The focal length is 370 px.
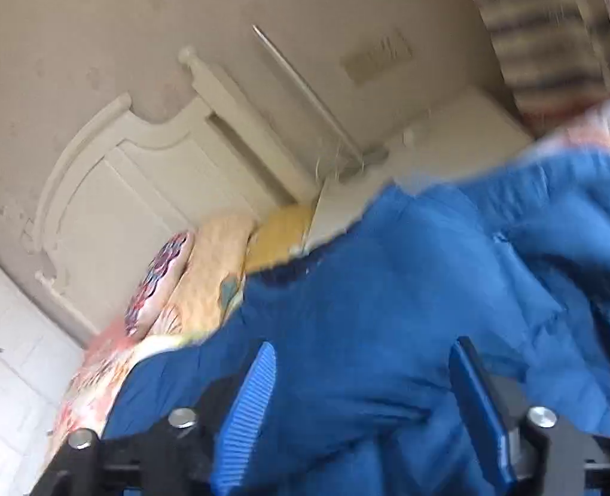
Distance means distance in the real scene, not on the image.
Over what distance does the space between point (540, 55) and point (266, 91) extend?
0.682 metres

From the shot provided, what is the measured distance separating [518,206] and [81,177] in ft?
4.517

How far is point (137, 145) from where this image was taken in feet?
3.481

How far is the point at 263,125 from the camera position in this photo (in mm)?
970

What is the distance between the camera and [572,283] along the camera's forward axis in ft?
0.407

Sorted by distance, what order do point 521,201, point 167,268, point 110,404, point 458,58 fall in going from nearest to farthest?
1. point 521,201
2. point 110,404
3. point 458,58
4. point 167,268

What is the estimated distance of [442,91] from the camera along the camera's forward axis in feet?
2.797

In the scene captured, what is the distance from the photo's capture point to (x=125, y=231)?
1.271 m

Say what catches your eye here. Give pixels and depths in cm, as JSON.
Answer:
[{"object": "blue quilted jacket", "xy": [423, 487], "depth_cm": 11.2}, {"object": "white headboard", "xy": [124, 194], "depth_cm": 117.9}]

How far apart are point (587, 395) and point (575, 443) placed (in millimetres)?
55

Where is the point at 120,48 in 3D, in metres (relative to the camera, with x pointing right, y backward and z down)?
(-0.581, -0.905, -0.592)

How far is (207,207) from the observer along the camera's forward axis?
3.786ft

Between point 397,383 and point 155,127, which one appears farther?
point 155,127

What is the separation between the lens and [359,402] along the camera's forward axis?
155mm

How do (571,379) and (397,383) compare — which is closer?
(571,379)

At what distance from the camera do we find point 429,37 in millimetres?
778

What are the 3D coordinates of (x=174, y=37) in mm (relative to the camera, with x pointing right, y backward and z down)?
(-386, -875, -580)

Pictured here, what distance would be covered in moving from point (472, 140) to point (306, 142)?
481 millimetres
